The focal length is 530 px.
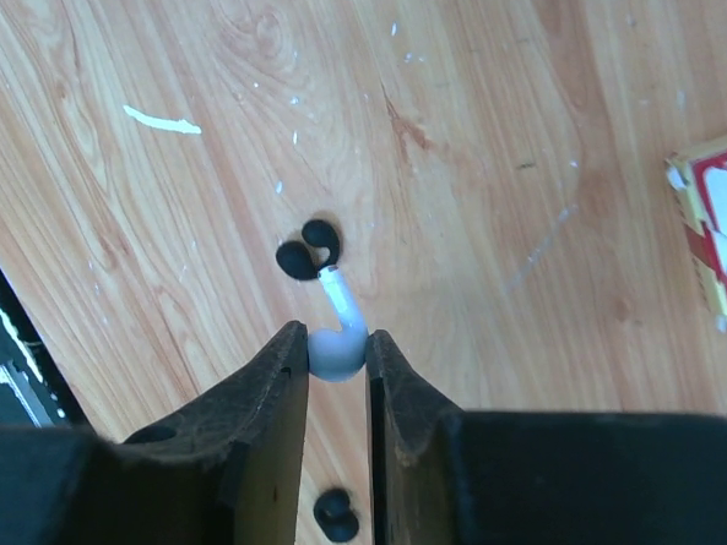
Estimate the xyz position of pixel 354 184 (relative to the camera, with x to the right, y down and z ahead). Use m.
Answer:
(-0.004, -0.035, 0.211)

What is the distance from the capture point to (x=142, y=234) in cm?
23.1

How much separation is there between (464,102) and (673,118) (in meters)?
0.074

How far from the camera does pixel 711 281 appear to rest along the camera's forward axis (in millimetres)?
190

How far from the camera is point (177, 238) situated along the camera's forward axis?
23.0 centimetres

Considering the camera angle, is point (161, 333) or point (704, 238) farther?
point (161, 333)

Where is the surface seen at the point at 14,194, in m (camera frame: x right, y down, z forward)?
(-0.158, -0.035, 0.234)

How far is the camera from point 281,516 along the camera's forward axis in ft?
0.274

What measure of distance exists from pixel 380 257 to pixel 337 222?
0.076 feet

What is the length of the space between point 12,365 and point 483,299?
0.783ft

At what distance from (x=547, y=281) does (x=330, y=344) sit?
110mm

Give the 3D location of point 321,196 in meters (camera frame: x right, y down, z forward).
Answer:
(-0.017, -0.031, 0.214)

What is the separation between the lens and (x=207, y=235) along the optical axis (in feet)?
0.746

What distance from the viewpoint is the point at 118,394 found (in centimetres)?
26.3

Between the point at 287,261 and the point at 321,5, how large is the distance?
0.097m

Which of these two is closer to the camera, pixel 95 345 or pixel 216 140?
pixel 216 140

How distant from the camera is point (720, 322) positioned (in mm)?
190

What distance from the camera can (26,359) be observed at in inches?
10.41

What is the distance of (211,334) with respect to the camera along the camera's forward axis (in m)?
0.243

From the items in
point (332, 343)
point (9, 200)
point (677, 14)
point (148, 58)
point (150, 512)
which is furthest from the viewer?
point (9, 200)

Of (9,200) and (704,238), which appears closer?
(704,238)

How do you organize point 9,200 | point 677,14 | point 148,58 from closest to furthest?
point 677,14 → point 148,58 → point 9,200

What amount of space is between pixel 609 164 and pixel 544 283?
0.168 feet
